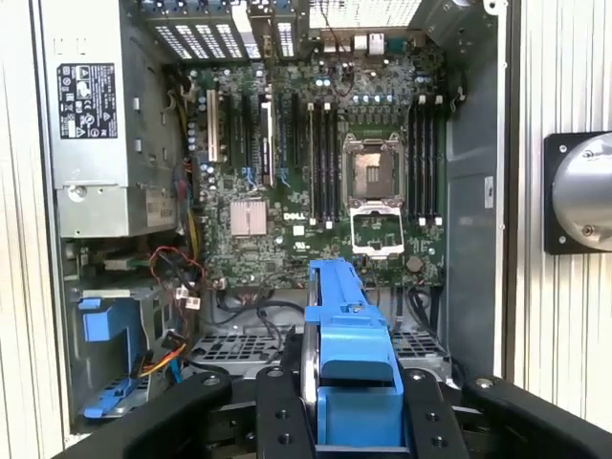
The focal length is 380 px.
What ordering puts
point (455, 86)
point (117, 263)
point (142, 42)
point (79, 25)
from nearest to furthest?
point (79, 25) < point (142, 42) < point (117, 263) < point (455, 86)

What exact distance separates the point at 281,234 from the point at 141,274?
17.3 centimetres

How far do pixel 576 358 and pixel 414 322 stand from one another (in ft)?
0.771

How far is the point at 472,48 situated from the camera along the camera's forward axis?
0.391 metres

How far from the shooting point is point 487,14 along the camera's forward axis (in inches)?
12.88

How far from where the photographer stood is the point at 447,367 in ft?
1.358

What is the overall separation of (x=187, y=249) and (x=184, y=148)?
0.133 m

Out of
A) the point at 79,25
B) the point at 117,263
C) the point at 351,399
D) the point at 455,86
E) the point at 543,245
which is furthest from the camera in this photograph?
the point at 543,245

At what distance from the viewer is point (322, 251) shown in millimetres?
488

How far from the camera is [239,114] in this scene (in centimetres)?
47.6

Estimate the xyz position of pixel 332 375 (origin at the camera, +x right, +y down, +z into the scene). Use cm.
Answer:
(0.7, 3.7, 10.0)

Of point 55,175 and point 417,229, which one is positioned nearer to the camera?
point 55,175

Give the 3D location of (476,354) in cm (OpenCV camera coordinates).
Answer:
(17.7, 12.3, 38.9)

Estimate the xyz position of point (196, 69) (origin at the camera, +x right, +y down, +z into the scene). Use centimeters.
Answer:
(-13.6, -20.7, 47.0)

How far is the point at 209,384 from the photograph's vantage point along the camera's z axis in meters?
0.108

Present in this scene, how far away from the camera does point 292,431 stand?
8.6cm

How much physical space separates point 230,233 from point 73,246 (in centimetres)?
18.1

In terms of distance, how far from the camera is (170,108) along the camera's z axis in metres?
0.432

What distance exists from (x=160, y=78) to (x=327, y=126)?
0.654 ft

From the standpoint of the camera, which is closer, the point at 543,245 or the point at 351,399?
the point at 351,399

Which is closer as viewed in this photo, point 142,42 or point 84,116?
point 84,116

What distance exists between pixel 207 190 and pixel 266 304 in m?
0.165

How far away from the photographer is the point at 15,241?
51.7 cm
